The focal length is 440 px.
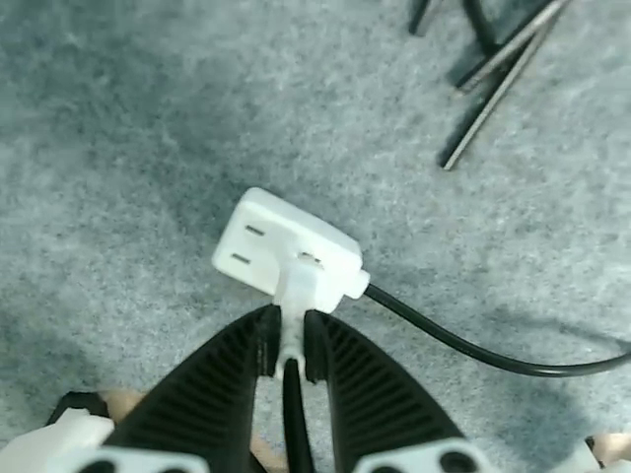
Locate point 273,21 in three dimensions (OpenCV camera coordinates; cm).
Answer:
(-1.7, -6.9, 14.3)

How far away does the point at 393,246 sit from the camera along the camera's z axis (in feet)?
0.561

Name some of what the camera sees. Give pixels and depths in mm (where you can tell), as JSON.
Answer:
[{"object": "white two-prong plug", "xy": [295, 288], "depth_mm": 136}, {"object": "black cord", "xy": [464, 348]}, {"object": "white outlet block", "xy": [257, 236], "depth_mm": 152}]

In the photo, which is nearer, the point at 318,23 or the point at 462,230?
the point at 318,23

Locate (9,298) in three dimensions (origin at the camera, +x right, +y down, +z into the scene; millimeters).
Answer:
(-134, 26, 187)

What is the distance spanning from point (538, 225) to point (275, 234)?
0.318ft

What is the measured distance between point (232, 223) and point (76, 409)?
0.123 metres

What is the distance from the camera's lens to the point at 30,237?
0.577 ft

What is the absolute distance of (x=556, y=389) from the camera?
0.189 meters

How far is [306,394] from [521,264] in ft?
0.350

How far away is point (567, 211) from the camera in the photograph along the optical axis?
0.535ft

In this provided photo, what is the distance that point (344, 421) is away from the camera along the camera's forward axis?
8.9 centimetres

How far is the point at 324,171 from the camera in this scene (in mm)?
161

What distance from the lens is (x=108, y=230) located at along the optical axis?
174 mm

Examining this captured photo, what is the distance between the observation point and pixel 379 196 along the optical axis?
16.4 centimetres

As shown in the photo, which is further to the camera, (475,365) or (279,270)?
(475,365)

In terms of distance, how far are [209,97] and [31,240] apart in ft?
0.310

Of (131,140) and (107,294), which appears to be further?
(107,294)
